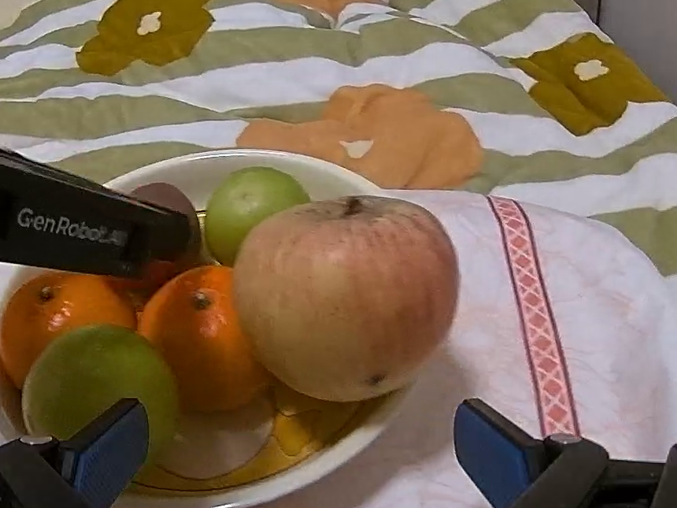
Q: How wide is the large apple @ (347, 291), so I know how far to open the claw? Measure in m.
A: ~0.068 meters
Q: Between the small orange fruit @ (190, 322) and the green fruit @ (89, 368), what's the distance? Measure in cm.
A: ~5.0 centimeters
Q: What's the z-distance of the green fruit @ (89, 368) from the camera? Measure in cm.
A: ~16.7 centimeters
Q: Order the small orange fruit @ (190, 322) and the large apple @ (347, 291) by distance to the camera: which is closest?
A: the large apple
